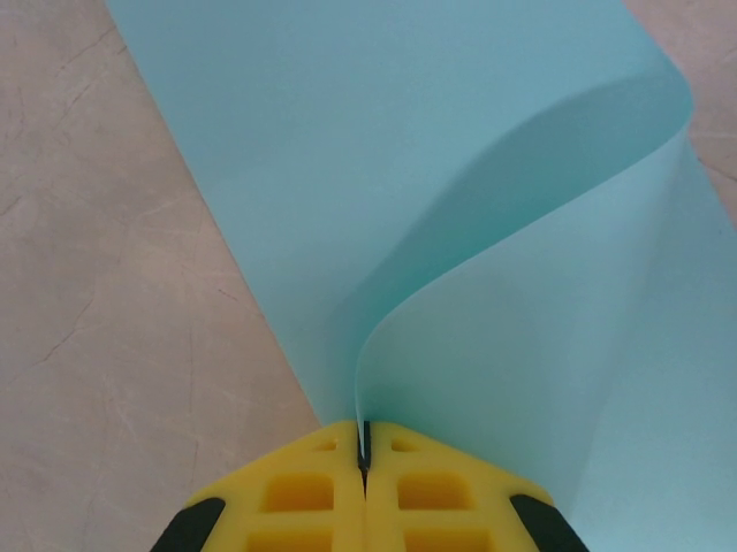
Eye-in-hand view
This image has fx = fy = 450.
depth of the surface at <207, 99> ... 3.7 in.
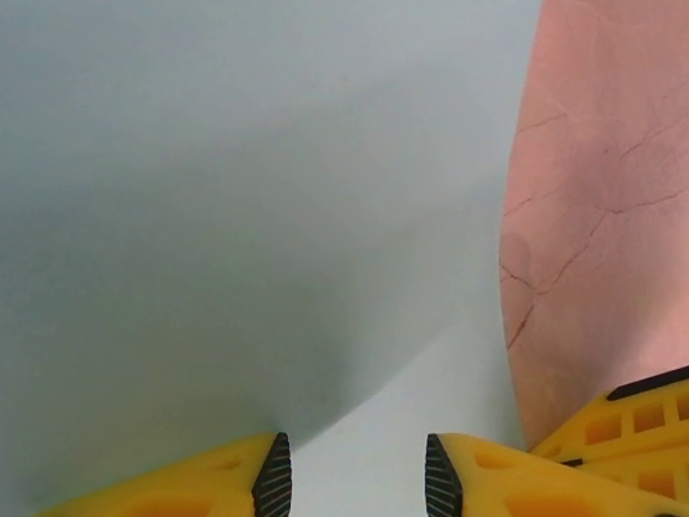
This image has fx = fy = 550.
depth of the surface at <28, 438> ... 2.9 in.
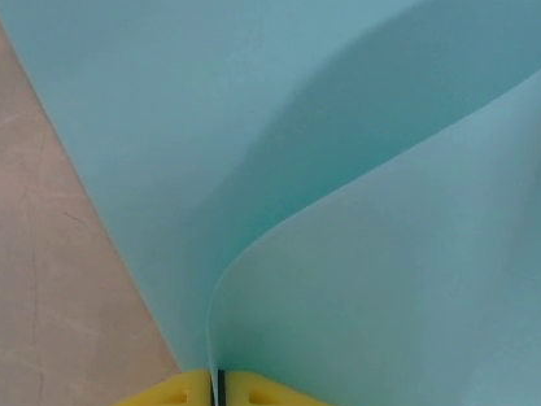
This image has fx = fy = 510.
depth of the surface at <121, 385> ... 3.8 in.
